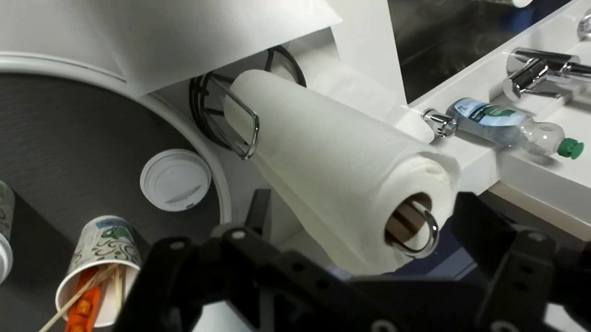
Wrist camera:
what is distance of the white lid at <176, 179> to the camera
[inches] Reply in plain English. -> The range from the camera to the white lid at <176, 179> is 17.9 in.
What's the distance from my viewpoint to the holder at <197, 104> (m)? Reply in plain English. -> The holder at <197, 104> lies at roughly 0.447 m from the camera.
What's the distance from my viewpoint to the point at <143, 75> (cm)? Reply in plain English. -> The point at <143, 75> lies at roughly 38.6 cm from the camera.
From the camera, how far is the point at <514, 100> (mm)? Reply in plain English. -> The point at <514, 100> has a depth from the camera of 685 mm.
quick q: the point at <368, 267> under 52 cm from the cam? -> yes
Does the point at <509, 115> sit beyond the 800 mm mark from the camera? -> no
